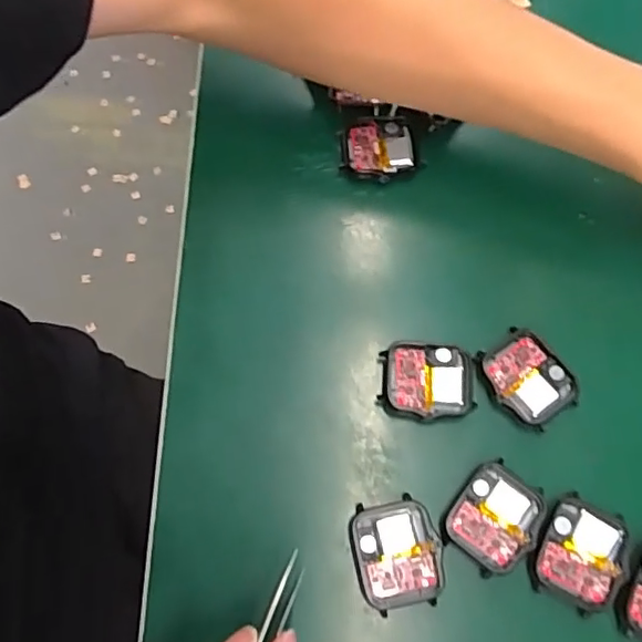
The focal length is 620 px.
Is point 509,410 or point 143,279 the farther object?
point 143,279

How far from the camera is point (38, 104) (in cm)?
125.7

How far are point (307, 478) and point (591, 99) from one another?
8.78 inches

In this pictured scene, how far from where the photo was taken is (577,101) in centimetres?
28.7

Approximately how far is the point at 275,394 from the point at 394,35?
181mm

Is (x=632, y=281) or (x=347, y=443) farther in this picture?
(x=632, y=281)

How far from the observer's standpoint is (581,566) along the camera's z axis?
0.283m

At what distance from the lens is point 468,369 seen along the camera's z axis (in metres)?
0.312

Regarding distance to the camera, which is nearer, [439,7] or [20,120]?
[439,7]

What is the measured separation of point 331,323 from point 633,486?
16.9cm

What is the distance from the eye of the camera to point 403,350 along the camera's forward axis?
0.315 meters

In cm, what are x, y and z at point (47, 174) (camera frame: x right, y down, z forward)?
(-53.1, -28.4, 120.1)

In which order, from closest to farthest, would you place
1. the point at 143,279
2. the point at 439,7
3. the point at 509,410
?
the point at 439,7 → the point at 509,410 → the point at 143,279

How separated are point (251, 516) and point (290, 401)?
59 millimetres

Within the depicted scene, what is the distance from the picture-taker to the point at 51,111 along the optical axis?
1.257 meters

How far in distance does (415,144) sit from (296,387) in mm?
158

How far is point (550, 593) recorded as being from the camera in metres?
0.284

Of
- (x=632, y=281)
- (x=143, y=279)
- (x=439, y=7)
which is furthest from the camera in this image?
(x=143, y=279)

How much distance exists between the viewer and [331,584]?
28.6 centimetres

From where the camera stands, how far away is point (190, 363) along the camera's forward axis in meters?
0.327

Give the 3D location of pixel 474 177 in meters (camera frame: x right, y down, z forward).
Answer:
(0.089, -0.083, 0.360)

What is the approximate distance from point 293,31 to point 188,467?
0.217 m

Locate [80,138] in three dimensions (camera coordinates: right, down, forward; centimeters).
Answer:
(-48.0, -36.3, 123.8)
